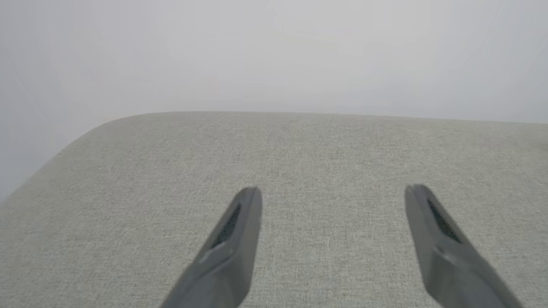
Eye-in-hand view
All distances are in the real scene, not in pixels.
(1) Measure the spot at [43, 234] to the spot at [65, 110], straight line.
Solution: Roughly 0.482 meters.
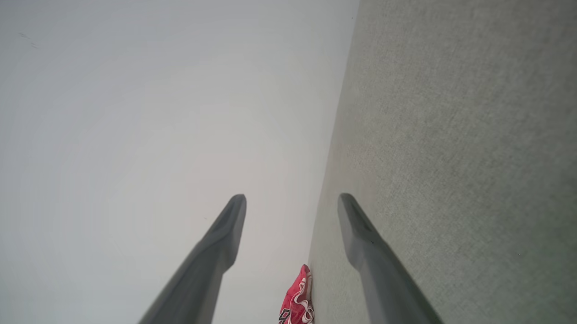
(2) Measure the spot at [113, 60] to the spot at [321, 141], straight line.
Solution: Roughly 0.561 meters.
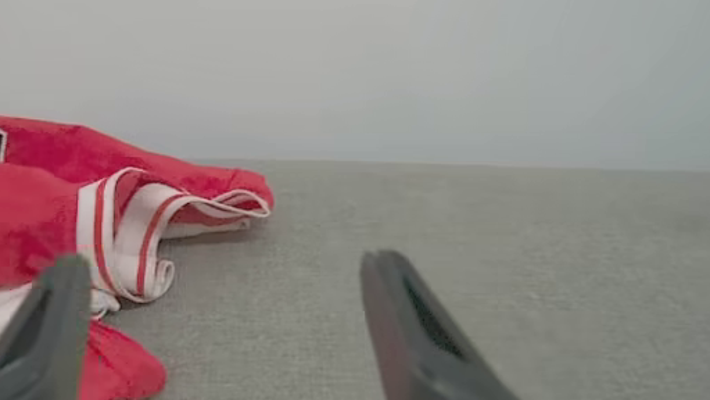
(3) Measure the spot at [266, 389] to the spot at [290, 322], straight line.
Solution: Roughly 0.043 meters.
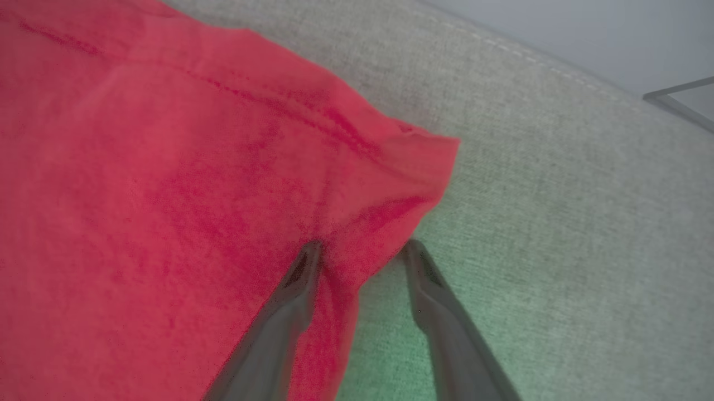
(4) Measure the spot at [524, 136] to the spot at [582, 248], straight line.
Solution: Roughly 0.057 meters.
